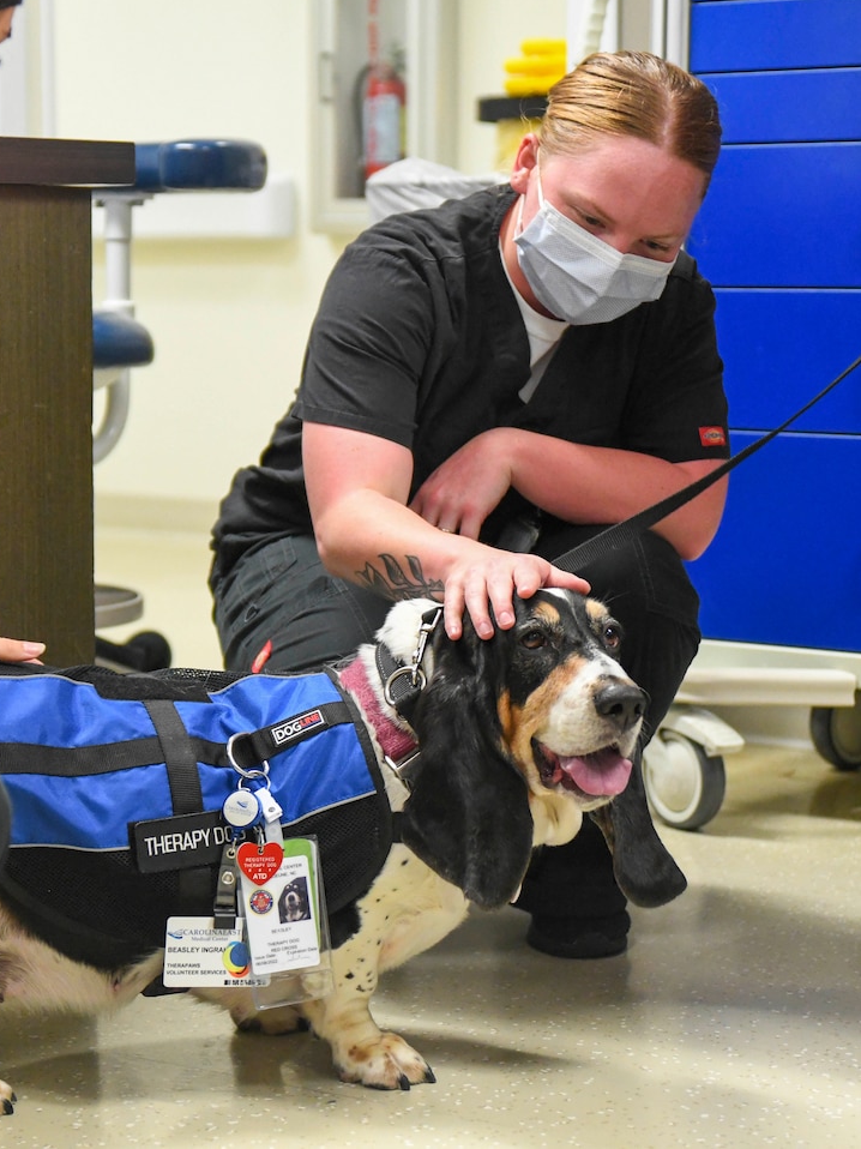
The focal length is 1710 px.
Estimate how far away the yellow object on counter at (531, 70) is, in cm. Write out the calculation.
Opposite edges: (503, 66), (567, 66)
True size ≈ 12.3 cm
Apparent size = 567 - 503 = 64 px
Distance = focal length · true size / apparent size = 1710 · 12.3 / 64 = 328.6 cm
